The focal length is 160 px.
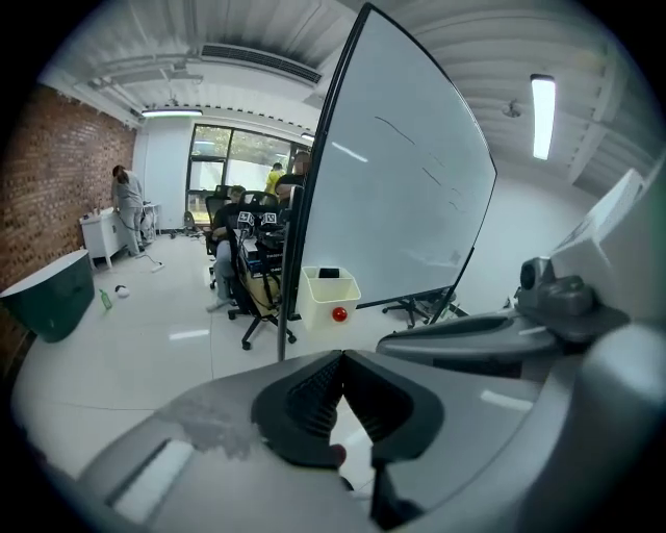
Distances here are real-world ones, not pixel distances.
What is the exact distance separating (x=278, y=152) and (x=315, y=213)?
4012 mm

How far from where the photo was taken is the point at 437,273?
2.411ft

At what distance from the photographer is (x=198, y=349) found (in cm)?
93.6

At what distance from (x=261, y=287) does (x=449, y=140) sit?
3.649ft

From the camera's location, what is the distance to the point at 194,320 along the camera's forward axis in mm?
1137

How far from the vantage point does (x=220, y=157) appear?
2.66 meters

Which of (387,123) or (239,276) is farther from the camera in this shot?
(239,276)

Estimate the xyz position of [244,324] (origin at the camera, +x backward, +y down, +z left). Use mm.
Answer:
(-1312, 549, 853)

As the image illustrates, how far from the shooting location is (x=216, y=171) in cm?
275.1

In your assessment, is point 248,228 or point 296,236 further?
point 248,228

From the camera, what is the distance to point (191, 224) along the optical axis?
8.874 ft

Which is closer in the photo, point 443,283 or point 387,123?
point 387,123

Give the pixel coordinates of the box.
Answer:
[328,298]

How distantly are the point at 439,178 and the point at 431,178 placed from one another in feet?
0.18

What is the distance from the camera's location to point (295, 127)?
293.7 centimetres

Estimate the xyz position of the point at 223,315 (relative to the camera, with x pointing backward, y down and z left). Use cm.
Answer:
(-131.0, 48.7, 108.7)

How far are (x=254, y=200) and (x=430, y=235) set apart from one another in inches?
48.93

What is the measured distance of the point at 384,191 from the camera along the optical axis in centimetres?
38.0
